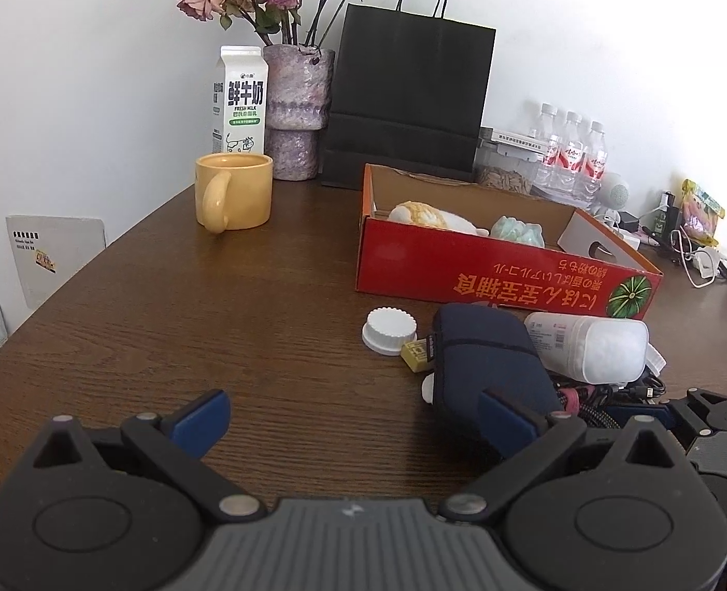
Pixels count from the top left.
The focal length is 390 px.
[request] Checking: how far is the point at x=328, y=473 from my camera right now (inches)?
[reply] 7.3 inches
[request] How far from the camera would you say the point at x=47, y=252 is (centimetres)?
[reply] 82.8 centimetres
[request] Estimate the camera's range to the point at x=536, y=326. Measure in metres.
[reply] 0.265 metres
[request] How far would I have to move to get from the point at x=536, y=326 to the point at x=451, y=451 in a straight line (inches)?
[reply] 4.6 inches
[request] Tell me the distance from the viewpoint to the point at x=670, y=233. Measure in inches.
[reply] 28.3 inches
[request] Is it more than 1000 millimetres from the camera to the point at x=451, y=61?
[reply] no
